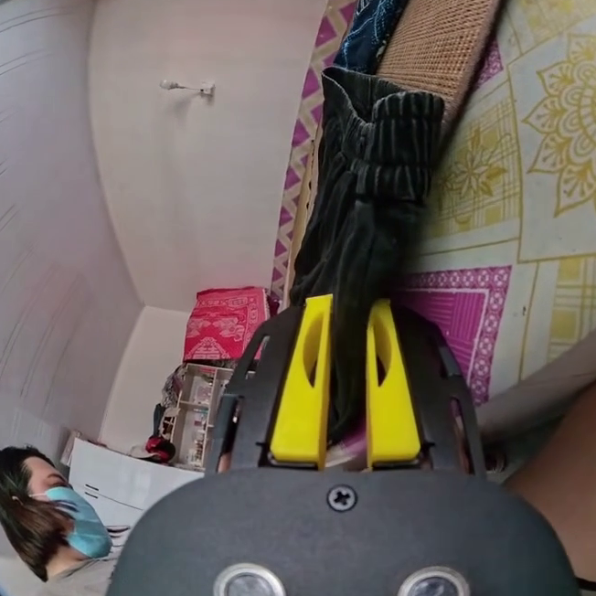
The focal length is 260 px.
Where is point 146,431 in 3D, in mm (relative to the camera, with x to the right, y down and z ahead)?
(-2053, 1694, 2878)

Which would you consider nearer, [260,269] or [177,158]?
[177,158]

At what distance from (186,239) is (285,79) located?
213.2 centimetres

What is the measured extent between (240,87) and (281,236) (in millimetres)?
1643

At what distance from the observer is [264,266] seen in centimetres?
338.2

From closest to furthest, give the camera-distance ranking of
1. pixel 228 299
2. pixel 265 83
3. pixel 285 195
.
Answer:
pixel 265 83
pixel 285 195
pixel 228 299

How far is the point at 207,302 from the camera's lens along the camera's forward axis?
3.670 m

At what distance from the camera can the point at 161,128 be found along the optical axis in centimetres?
201.4

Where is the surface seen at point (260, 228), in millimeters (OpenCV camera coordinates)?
(-441, -785, 2933)

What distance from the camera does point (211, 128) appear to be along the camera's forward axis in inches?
80.52

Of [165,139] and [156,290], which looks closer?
[165,139]

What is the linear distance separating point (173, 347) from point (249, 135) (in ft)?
10.083

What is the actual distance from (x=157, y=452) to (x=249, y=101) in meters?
3.617

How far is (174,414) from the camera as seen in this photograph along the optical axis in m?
2.964

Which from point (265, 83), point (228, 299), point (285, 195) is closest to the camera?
point (265, 83)

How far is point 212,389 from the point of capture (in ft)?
10.692

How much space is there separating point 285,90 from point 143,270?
9.928 feet

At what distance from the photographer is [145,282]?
3.693 metres

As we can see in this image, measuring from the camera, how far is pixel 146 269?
3487 millimetres

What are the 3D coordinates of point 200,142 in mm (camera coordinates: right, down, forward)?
(-981, -1446, 2152)

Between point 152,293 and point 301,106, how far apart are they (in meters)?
3.454

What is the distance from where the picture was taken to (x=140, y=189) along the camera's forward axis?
2518mm

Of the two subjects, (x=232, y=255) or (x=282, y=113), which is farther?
(x=232, y=255)
